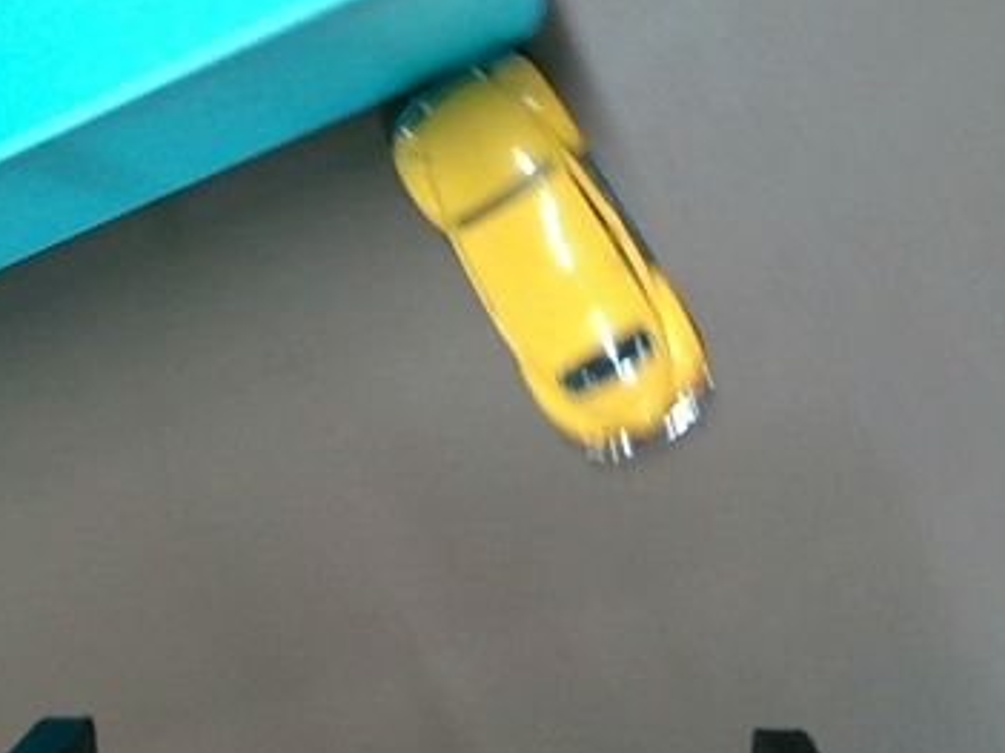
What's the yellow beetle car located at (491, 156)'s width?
Approx. 1.8 in.

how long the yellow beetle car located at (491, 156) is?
Approx. 4.6 in.

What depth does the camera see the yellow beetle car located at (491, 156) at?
Approx. 11.6 in.

